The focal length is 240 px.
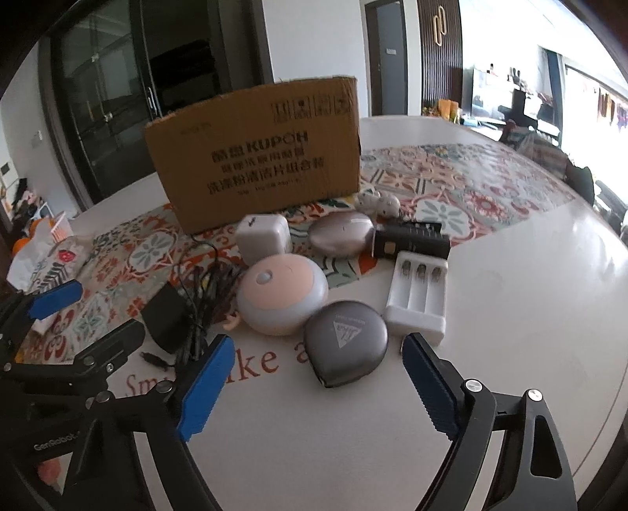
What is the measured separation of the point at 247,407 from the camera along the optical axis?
5.54 inches

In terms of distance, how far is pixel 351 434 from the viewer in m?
0.124

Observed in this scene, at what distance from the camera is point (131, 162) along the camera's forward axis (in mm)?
553

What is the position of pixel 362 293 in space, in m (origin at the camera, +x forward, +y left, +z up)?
(0.198, -0.037, -0.018)

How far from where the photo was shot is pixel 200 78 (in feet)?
7.266

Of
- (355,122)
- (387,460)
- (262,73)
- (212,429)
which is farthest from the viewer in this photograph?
(262,73)

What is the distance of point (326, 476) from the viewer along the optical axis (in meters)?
0.106

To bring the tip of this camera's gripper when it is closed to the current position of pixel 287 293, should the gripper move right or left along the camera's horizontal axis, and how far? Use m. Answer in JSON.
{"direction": "left", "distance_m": 0.022}

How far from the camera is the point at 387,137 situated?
19.29 inches

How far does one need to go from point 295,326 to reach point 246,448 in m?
0.093

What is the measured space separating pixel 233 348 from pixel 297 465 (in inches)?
3.36

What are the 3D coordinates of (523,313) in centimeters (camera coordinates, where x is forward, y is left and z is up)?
(16.0, -18.8, -3.9)

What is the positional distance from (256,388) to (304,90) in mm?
266

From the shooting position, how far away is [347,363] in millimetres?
134

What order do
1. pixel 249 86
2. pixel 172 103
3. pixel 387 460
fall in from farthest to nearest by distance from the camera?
pixel 172 103, pixel 249 86, pixel 387 460

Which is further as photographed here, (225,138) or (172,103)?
(172,103)

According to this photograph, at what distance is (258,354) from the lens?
6.62 inches

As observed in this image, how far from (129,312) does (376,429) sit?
26.3 cm

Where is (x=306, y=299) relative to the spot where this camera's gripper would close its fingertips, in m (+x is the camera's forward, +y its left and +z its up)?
(0.037, 0.009, 0.016)

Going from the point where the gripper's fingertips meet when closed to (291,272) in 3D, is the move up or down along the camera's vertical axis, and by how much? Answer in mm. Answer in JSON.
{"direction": "up", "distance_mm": 35}

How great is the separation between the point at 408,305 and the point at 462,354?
0.058 metres

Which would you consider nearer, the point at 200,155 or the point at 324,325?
the point at 324,325

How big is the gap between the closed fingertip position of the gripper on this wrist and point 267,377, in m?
0.059

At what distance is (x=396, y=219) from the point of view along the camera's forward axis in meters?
0.252

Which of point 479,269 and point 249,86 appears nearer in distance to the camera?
point 479,269

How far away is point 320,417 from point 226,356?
0.075 m

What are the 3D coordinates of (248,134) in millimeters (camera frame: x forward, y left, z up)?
(212, 71, 139)
